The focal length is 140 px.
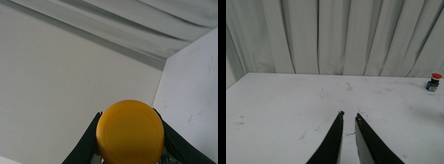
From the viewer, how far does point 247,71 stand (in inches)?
26.77

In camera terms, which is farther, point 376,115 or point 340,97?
point 340,97

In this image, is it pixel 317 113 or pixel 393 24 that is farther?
pixel 393 24

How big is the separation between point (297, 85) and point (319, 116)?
0.217 meters

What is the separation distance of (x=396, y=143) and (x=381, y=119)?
9.4cm

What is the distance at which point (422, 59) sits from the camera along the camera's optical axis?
63.8cm

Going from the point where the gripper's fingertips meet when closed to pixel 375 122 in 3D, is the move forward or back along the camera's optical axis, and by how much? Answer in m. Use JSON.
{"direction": "forward", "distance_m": 0.331}

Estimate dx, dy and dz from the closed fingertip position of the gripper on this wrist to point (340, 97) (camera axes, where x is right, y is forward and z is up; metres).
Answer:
(0.013, 0.442, -0.032)

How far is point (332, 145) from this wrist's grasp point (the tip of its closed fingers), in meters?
0.037

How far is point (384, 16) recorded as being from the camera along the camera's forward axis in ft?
1.714

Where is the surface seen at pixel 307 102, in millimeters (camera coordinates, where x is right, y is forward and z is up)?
(-103, 507, -70)

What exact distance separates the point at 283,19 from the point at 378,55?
43.2 centimetres

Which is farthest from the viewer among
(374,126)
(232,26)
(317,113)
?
(232,26)

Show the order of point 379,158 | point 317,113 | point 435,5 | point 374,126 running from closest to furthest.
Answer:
point 379,158 → point 374,126 → point 317,113 → point 435,5

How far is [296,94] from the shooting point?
546 millimetres

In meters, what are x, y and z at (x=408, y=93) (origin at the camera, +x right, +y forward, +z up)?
(0.319, 0.588, -0.040)

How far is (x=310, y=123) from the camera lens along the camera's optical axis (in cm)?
42.1

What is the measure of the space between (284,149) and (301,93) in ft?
0.801

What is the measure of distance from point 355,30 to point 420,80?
43.5 centimetres

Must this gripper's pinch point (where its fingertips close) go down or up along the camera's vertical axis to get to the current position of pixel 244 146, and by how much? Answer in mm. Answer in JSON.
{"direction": "down", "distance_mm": 138}

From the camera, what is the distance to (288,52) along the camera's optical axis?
0.614 m

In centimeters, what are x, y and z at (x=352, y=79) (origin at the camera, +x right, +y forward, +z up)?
(8.7, 66.7, 2.0)

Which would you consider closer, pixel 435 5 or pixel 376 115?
pixel 376 115

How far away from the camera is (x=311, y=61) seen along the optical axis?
2.118 feet

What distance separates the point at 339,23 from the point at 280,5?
0.229 m

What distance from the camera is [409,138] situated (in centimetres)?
38.8

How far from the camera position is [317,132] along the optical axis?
1.282 feet
